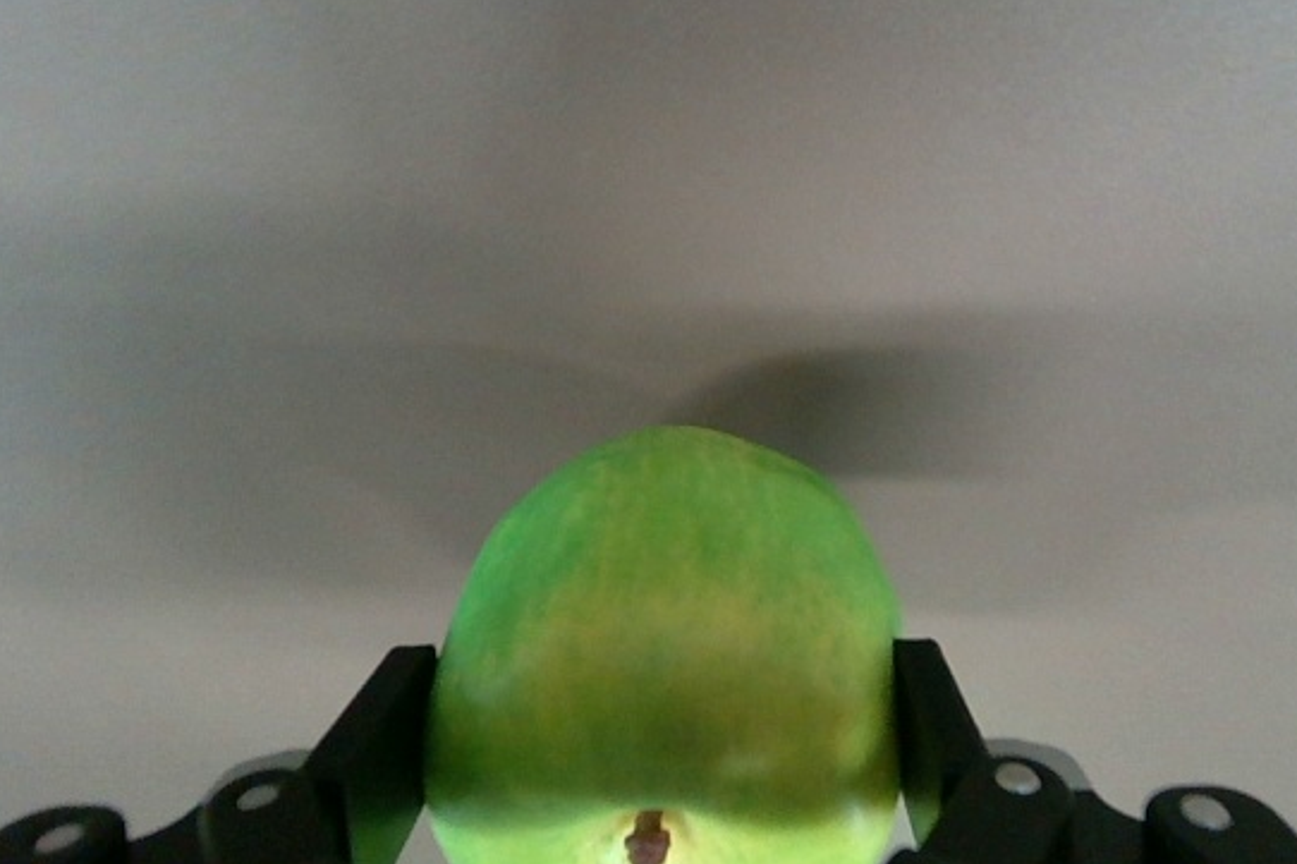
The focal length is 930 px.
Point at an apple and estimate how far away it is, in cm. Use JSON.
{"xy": [664, 712], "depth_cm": 12.0}
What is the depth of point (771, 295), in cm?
16.9
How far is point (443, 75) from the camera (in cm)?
14.9
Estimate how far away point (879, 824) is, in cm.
13.0
